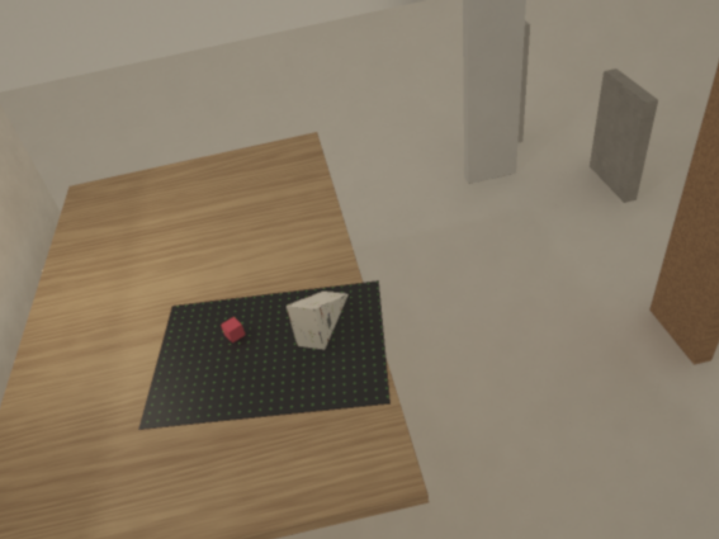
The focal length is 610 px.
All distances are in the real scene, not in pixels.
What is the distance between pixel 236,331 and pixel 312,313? 182 mm.
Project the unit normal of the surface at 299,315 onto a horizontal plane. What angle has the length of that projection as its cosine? 1 degree.
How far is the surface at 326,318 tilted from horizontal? 90 degrees.
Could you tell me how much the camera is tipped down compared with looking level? 40 degrees.
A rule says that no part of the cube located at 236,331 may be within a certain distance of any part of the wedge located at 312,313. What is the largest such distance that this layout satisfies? 113 mm.
